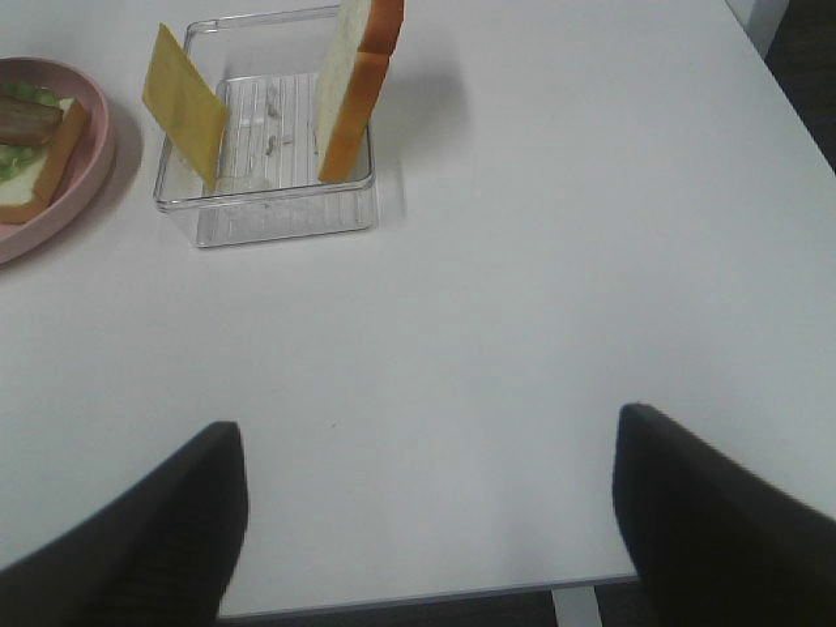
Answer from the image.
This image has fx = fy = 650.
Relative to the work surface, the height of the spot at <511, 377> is 0.0 cm.
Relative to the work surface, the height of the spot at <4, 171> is 2.6 cm.
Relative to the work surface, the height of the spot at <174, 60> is 6.2 cm.
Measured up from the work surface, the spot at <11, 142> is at 3.2 cm.
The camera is 33.1 cm above the work surface.
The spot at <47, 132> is 2.8 cm above the work surface.
